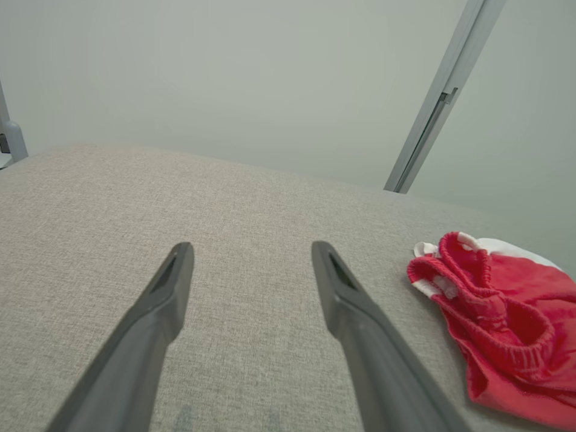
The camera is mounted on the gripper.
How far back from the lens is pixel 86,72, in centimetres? Pixel 86,72 sits about 57.8 centimetres away.
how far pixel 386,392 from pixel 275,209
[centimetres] Looks like 28.0 centimetres.
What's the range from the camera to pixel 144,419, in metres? 0.061 metres from the camera.
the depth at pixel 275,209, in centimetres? The camera is 33.4 centimetres from pixel 275,209.
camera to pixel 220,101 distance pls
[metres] Approximately 0.632 metres.
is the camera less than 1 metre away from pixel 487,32 Yes.
